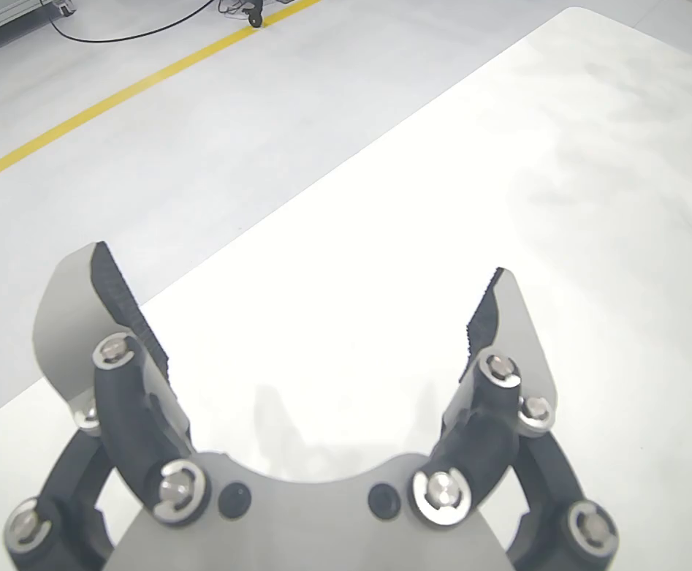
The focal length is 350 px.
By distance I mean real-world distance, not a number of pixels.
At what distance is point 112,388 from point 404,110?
4.918 feet

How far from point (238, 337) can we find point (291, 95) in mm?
1419

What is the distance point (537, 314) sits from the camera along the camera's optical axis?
307mm

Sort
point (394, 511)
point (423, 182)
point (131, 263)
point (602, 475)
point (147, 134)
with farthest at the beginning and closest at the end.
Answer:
point (147, 134) > point (131, 263) > point (423, 182) > point (602, 475) > point (394, 511)

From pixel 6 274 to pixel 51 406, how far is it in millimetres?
1170

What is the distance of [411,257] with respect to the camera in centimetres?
32.6

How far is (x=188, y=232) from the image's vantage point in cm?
108.2

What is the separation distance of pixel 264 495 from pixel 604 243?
1.280 feet

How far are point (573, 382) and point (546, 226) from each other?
0.489ft

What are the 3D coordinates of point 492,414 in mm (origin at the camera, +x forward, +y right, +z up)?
(80, 31, -27)

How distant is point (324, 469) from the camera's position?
9.68 inches

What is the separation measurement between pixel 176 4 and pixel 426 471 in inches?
107.83

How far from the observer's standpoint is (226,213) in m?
1.118

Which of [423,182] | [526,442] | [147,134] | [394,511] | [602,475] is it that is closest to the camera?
[394,511]

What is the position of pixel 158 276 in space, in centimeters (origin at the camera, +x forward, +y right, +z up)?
(100.7, -56.2, 2.4)

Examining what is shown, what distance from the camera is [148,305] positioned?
29.0cm

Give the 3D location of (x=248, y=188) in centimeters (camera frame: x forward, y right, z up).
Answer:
(116.6, -33.8, 33.2)

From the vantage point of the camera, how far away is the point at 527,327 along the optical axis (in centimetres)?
10.3

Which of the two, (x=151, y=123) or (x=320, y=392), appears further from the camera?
(x=151, y=123)

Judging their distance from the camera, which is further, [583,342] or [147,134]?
[147,134]

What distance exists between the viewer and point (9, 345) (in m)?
0.904

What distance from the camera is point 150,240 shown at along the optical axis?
3.506ft

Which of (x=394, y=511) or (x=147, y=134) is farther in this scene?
(x=147, y=134)
